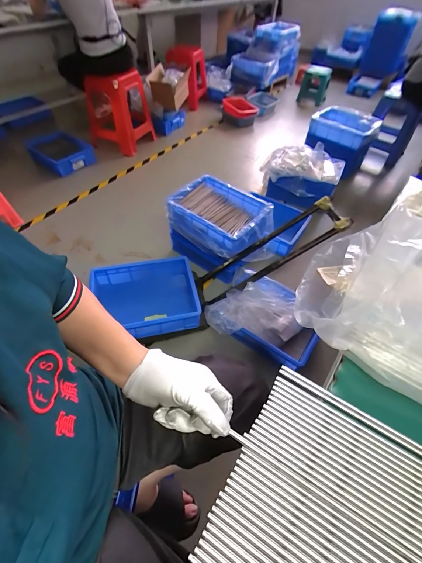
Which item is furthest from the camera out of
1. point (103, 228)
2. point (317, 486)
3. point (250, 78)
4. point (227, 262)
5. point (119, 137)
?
point (250, 78)

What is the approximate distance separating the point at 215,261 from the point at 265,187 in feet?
2.73

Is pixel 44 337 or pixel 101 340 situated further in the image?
pixel 101 340

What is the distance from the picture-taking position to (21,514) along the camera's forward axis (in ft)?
0.58

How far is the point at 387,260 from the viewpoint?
28.4cm

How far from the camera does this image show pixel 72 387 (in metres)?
0.24

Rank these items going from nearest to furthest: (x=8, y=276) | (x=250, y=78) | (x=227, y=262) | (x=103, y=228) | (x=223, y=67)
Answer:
(x=8, y=276)
(x=227, y=262)
(x=103, y=228)
(x=223, y=67)
(x=250, y=78)

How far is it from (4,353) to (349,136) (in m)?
1.99

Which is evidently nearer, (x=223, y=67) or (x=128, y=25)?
(x=128, y=25)

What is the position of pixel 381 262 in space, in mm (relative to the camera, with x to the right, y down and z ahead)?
(185, -20, 292)

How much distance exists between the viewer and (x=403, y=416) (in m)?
0.33

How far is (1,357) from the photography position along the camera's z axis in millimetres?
184

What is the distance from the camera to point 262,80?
6.882ft

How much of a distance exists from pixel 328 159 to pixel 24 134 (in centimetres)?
189.9

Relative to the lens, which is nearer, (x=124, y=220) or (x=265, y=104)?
(x=124, y=220)

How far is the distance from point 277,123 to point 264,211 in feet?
4.50

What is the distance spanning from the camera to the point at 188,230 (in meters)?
1.19

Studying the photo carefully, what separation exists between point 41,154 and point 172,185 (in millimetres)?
778

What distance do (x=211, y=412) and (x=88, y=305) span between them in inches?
7.72

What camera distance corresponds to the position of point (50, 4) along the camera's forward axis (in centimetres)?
117.8

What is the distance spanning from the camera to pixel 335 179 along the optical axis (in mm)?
1462

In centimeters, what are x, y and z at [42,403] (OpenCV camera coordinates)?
(-12.5, 9.0, 19.9)

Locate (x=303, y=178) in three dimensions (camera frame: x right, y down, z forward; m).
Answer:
(0.530, -0.589, 1.534)
